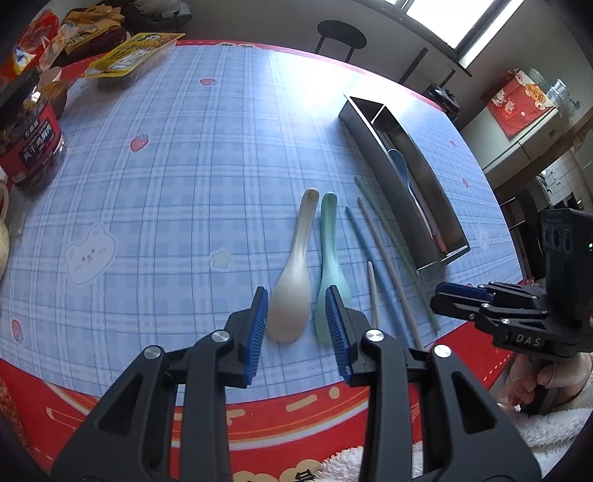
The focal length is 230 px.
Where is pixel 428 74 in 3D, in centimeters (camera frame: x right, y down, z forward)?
(93.1, -115.2, 108.5)

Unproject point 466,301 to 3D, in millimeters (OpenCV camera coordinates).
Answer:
(140, 52, 144)

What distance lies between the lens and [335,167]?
277mm

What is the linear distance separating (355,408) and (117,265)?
0.26 m

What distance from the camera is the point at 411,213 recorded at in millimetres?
246

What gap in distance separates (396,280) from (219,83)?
0.37 metres

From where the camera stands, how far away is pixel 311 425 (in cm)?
15.3

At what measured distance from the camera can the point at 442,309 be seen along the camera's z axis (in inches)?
6.07

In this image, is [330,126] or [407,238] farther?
[330,126]

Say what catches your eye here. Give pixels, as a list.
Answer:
- window (456, 19)

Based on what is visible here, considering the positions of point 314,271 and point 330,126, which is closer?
point 314,271

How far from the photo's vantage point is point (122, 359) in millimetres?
127

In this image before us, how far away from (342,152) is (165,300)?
27.5 centimetres

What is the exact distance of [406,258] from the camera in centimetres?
25.2

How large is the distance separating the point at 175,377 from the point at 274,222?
172mm

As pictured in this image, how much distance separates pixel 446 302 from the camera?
0.15m

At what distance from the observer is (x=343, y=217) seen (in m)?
0.25

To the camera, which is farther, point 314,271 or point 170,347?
point 314,271
